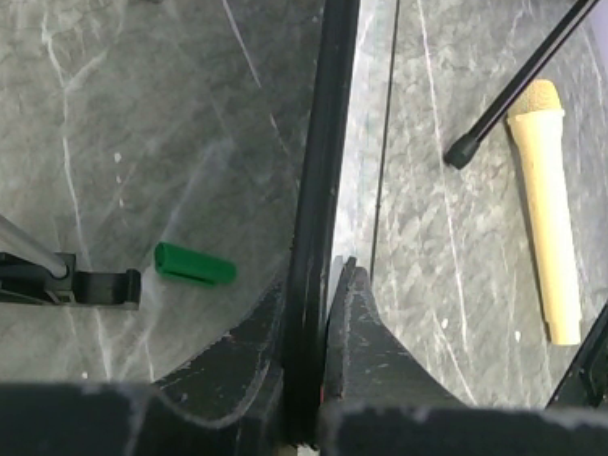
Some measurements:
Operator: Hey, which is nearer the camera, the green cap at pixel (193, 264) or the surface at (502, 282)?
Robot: green cap at pixel (193, 264)
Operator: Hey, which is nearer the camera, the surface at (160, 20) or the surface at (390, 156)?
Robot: surface at (160, 20)
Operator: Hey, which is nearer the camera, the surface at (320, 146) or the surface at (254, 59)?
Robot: surface at (320, 146)
